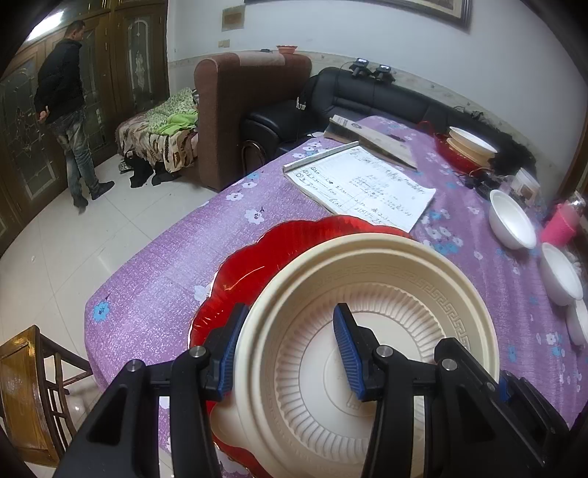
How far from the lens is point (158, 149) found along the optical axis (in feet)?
4.506

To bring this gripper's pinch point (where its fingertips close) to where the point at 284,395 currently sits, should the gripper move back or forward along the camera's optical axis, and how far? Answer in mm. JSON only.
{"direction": "back", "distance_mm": 32}

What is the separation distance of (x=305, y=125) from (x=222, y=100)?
0.545 meters

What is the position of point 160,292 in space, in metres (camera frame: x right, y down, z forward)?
(-0.106, 0.035, 0.160)

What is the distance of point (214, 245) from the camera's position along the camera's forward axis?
0.651 feet

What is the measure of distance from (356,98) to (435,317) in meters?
1.549

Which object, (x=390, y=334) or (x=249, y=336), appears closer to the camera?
(x=249, y=336)

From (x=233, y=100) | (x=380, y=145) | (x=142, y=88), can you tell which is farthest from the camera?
(x=142, y=88)

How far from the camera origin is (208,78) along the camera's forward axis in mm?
866

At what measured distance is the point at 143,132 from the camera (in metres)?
1.388

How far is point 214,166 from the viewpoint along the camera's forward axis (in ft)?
4.210

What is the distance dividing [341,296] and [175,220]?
138.7cm

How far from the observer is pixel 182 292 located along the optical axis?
0.163 metres

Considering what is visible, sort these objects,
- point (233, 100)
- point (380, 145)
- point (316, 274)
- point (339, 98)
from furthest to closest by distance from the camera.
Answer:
point (339, 98) > point (233, 100) > point (380, 145) > point (316, 274)

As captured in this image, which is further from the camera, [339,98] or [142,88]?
[142,88]

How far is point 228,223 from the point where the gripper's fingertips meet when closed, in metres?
0.123

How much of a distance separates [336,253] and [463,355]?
95 mm

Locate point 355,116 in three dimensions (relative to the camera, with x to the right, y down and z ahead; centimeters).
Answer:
(41.8, -86.9, 125.9)

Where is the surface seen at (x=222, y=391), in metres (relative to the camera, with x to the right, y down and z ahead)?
(-0.024, 0.051, 0.066)

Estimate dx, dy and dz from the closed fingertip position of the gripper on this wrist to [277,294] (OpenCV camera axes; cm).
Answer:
(-0.6, -1.5, -3.1)

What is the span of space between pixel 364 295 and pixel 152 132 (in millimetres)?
1879

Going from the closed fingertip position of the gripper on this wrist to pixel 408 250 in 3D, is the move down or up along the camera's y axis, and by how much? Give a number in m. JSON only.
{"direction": "up", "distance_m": 0.034}

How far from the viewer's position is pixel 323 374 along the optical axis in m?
0.113

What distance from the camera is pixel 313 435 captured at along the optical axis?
3.41 inches

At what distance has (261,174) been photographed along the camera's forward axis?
0.938ft

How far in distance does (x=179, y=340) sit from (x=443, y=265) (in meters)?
0.181

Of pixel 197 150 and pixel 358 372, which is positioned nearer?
pixel 358 372
